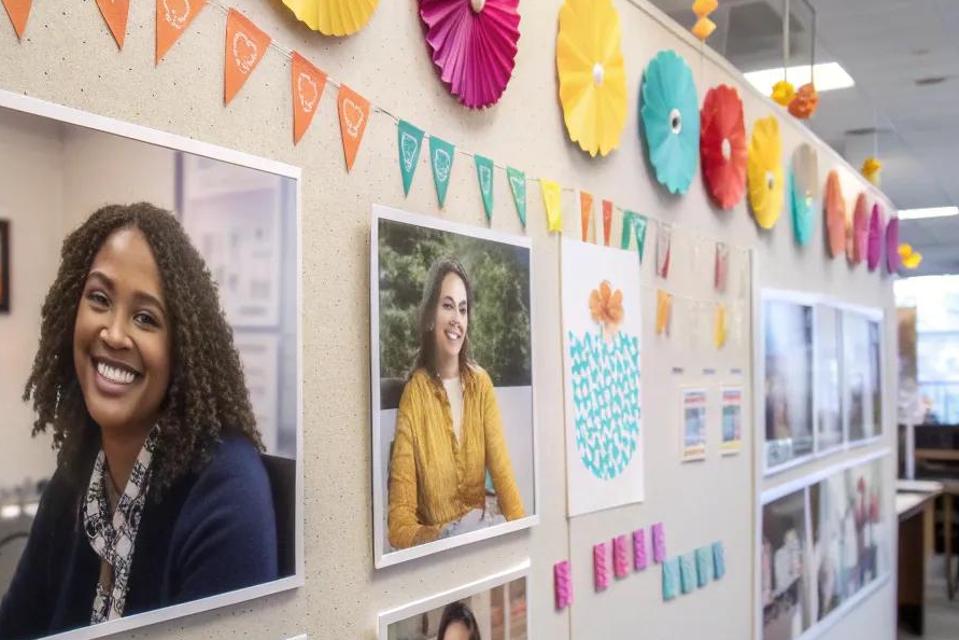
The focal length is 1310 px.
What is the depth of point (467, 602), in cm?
130.7
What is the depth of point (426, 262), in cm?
124.6
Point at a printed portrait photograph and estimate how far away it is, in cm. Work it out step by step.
Location: (115, 383)
Edge pixels: (106, 630), (120, 124)
Size in pixels = √((120 - 106)² + (630 - 124)²) = 506 px
Physical size ≈ 35.0 cm
Distance from the camera = focal length × physical size / size in pixels = 1310 × 35.0 / 506 = 90.6 cm
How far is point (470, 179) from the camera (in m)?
1.353
